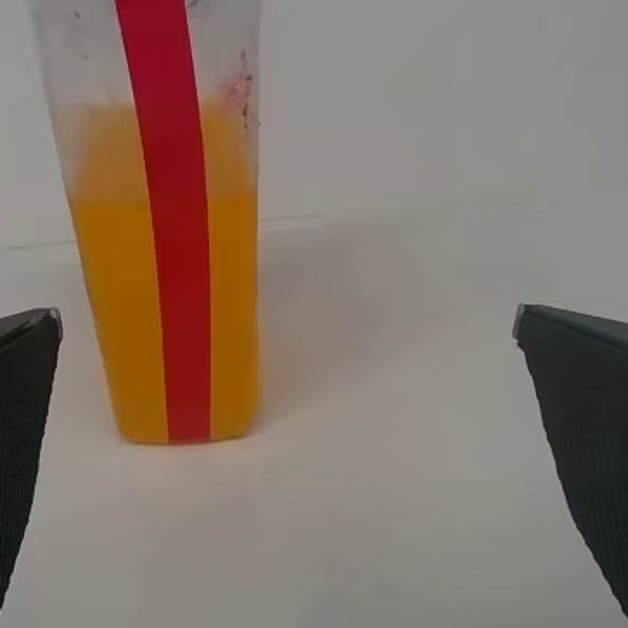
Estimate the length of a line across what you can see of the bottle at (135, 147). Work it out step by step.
Real size ≈ 4.1 cm
Opposite edges: (57, 147), (256, 147)
Size in the image = 256 - 57 = 199 px
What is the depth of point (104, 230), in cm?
15.3
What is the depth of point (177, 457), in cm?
20.2
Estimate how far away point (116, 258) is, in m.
0.158
